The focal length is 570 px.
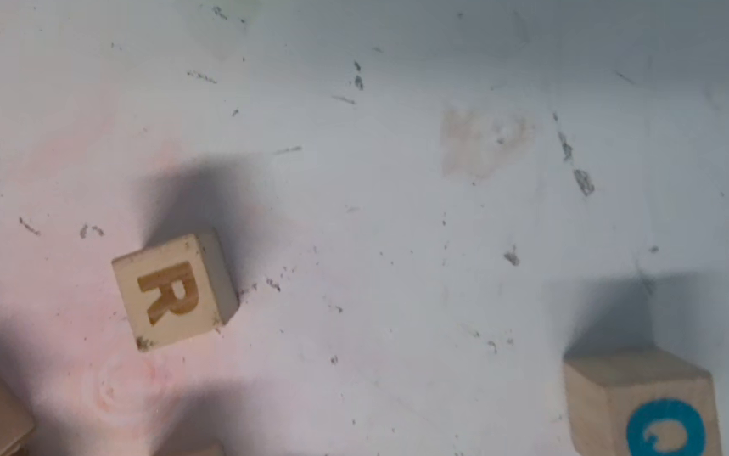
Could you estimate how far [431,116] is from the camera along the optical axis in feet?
0.680

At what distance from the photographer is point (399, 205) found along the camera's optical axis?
0.208m

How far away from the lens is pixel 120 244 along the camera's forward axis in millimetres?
202

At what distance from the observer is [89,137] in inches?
7.84

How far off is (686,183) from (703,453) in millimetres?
78

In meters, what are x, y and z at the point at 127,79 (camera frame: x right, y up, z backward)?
(-0.088, 0.051, -0.199)

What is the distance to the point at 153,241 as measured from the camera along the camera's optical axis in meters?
0.203

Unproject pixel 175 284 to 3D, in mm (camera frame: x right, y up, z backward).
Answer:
(-61, -17, -175)

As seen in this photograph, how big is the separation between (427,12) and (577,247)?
9.0cm

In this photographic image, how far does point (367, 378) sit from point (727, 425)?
117 mm

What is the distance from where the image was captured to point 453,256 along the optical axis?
21.0 centimetres

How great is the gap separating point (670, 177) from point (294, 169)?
12.3 cm

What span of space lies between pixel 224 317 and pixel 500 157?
106mm

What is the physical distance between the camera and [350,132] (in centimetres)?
20.6

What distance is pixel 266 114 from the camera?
203mm

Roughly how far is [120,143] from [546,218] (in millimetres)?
153

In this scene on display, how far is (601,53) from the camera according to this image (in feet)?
0.689

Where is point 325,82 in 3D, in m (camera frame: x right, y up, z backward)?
(-0.015, 0.048, -0.204)
